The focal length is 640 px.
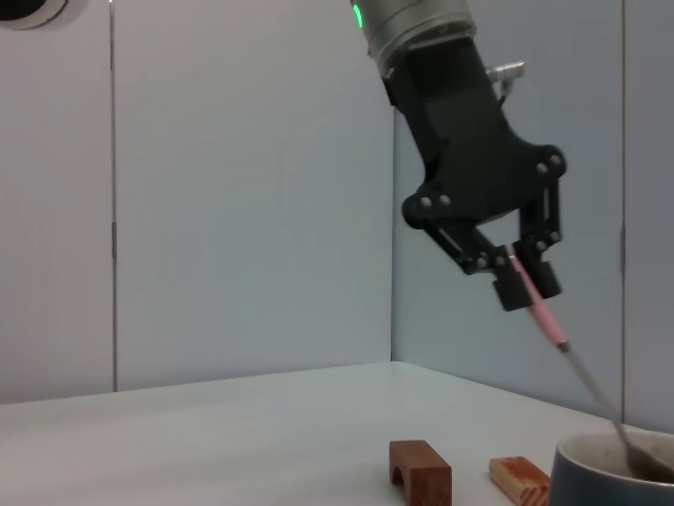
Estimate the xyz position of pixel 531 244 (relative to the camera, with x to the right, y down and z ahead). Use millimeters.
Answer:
(99, -6, 338)

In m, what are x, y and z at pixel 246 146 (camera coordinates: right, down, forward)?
(-0.132, -0.147, 0.866)

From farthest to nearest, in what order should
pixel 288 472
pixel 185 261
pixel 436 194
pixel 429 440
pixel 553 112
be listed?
pixel 185 261
pixel 553 112
pixel 429 440
pixel 288 472
pixel 436 194

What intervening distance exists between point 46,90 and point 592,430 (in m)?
0.702

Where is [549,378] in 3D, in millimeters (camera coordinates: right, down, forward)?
(240, 146, 752)

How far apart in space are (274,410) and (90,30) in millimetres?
496

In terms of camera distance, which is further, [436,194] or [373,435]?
[373,435]

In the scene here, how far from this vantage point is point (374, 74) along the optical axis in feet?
3.160

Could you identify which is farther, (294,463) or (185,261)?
(185,261)

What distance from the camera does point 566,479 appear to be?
0.283m

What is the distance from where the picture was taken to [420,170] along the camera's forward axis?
36.87 inches

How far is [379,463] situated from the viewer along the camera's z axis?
53.0 cm

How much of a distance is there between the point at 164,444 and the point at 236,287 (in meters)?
0.316

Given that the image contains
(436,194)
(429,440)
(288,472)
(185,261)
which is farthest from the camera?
(185,261)

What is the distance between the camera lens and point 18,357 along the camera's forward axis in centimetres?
73.6

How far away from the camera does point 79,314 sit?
0.766 metres

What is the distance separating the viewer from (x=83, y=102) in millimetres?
764

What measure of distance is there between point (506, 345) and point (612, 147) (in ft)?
0.892

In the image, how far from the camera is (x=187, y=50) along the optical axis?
0.823m

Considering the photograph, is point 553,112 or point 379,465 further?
point 553,112

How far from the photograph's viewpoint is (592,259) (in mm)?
703

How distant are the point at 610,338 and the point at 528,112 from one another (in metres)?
0.284

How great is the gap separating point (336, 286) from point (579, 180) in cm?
37.7
